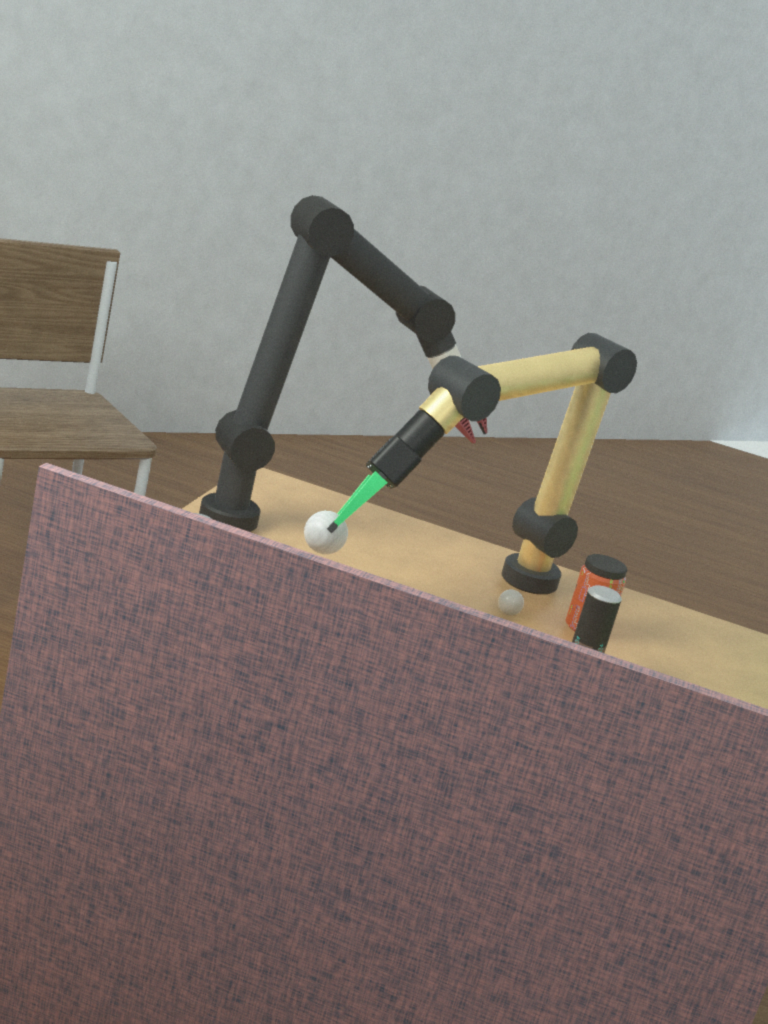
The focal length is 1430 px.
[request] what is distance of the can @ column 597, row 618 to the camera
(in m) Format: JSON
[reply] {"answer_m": 2.16}
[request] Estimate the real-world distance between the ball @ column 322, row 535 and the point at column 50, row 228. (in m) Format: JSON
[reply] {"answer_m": 2.72}
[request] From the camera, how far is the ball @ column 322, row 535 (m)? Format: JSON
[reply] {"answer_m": 2.13}
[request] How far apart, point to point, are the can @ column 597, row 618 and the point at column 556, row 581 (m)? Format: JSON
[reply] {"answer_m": 0.31}
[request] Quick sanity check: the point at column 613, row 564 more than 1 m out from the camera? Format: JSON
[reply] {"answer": true}
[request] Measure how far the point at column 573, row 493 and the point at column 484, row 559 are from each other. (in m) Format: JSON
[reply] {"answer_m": 0.22}
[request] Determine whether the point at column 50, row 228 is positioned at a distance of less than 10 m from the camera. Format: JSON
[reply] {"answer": true}
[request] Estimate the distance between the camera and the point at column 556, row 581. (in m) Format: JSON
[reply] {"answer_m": 2.47}
